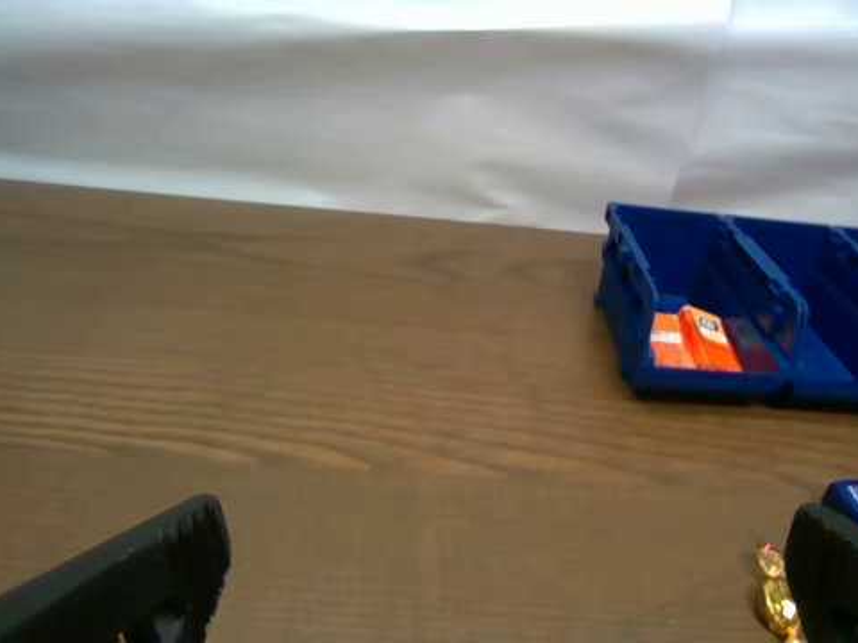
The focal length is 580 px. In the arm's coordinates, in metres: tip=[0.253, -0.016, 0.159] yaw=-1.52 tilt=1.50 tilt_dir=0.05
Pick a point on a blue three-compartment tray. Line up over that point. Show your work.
Blue three-compartment tray: pixel (832, 386)
Spot straight below the gripper: below the picture
Offset right in the picture ~ 0.225 m
Offset up in the picture ~ 0.260 m
Picture right, in the arm's axes = (cos(yaw), sin(yaw)) = (cos(-1.52), sin(-1.52)) = (0.051, -0.999)
Picture up, in the arm's axes = (-sin(yaw), cos(yaw)) = (0.999, 0.051)
Move = offset right * picture right + offset up * picture up = 0.225 * (0.051, -0.999) + 0.260 * (0.999, 0.051) = (0.271, -0.212) m
New position = tip + move = (0.253, -0.016) + (0.271, -0.212) = (0.524, -0.228) m
Length of the move = sqrt(0.271**2 + (-0.212)**2) = 0.344 m
Already lined up (within 0.02 m)? 0.344 >= 0.02, so no
